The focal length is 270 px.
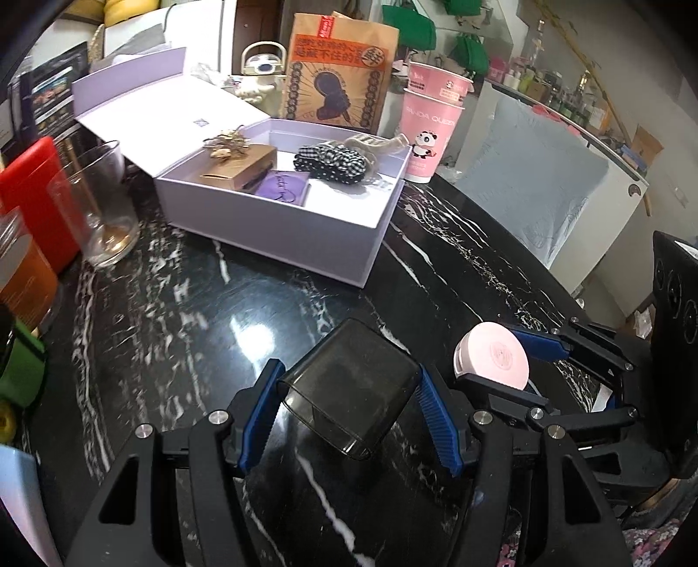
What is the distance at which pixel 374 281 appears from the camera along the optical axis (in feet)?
0.74

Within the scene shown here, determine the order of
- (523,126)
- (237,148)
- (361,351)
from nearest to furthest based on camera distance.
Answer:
(361,351) → (237,148) → (523,126)

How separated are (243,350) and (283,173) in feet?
0.71

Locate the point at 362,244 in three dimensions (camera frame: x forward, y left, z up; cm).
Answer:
(18.7, -1.0, 3.6)

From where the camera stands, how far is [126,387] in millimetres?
132

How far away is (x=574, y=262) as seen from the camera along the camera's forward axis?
44.39 inches

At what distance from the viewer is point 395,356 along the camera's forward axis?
0.343ft

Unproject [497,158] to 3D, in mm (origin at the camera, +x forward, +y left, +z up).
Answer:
(690, -487, 443)

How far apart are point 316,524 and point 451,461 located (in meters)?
0.10

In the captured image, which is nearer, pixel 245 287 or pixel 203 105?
pixel 245 287

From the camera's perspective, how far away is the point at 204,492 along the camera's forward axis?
0.04m

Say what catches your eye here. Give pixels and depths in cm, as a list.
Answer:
- dark smoky case (349, 392): 8.9 cm

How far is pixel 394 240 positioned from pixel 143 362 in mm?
250

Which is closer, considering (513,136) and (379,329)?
(379,329)

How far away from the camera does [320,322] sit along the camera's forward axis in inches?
7.59

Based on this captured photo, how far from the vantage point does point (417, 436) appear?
0.15 m

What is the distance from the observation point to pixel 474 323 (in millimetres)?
212

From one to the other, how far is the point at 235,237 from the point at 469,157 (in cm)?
178.8
